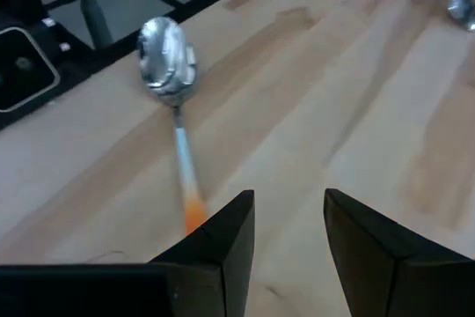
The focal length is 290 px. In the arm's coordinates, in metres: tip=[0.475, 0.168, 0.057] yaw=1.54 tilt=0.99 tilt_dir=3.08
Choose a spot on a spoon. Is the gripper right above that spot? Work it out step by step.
Spoon: at (167, 58)
Where the gripper would land: (283, 256)
Error right in the picture: about -0.083 m
Error up in the picture: about 0.129 m
Picture right, in the arm's axes = (cos(yaw), sin(yaw)) = (cos(1.54), sin(1.54)) = (0.031, 1.000)
Picture up, in the arm's axes = (-sin(yaw), cos(yaw)) = (-1.000, 0.031)
Move = error right * picture right + error up * picture up = -0.083 * (0.031, 1.000) + 0.129 * (-1.000, 0.031) = (-0.132, -0.079) m
Target = tip + move = (0.475, 0.168) + (-0.132, -0.079) = (0.343, 0.089) m
Length of the move = sqrt((-0.132)^2 + (-0.079)^2) = 0.154 m
Lined up (within 0.02 m)? 0.154 >= 0.02, so no
